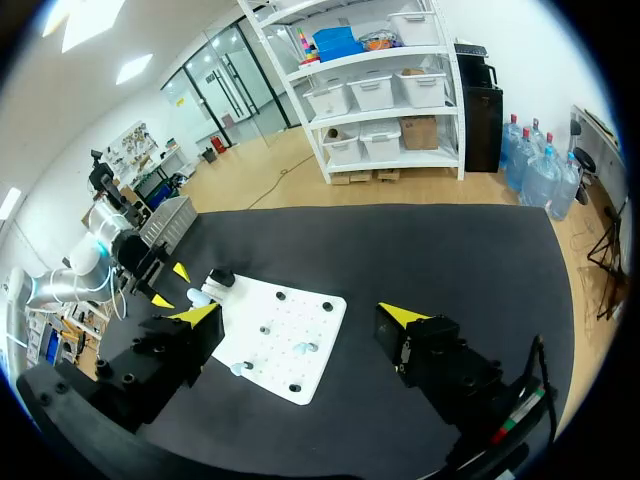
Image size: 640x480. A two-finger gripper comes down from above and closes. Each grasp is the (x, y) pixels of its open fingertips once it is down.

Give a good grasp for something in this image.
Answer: [[218, 292], [230, 268]]

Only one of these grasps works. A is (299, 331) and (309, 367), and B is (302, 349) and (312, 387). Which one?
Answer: A

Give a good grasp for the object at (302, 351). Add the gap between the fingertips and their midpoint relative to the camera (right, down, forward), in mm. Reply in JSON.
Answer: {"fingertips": [[304, 336], [308, 360]], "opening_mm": 34, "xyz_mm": [-1, 150, 247]}

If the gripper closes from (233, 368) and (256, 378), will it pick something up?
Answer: Yes

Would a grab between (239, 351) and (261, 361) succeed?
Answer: No

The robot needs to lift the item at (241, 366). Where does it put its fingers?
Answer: [[230, 364], [262, 378]]

